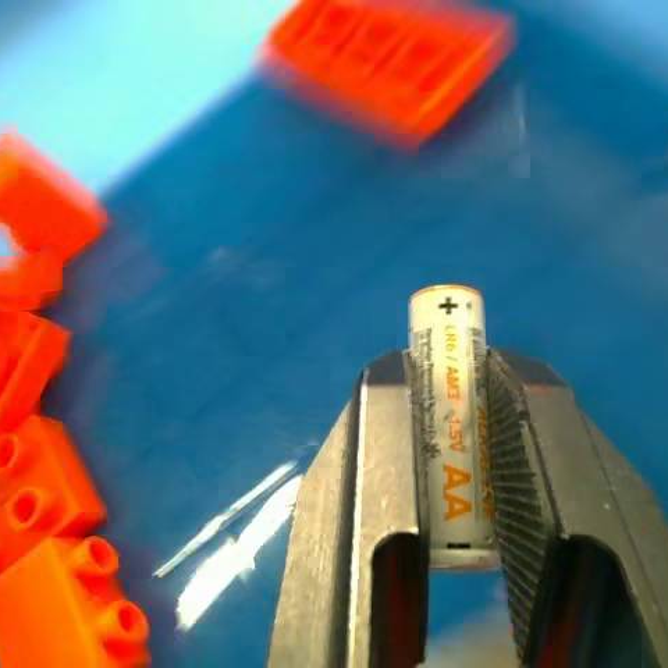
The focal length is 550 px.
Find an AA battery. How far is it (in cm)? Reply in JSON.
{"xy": [447, 418], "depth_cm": 8.9}
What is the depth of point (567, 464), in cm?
6.5
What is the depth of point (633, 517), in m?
0.061
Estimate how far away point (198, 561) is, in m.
0.123
